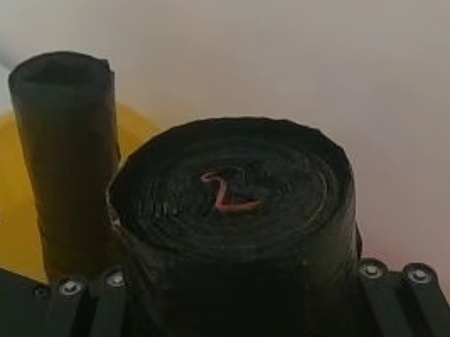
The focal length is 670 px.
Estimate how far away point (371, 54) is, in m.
0.306
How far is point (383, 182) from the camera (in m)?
0.334
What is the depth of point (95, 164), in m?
0.300
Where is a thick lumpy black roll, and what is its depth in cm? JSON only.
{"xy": [231, 209], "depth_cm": 12.6}
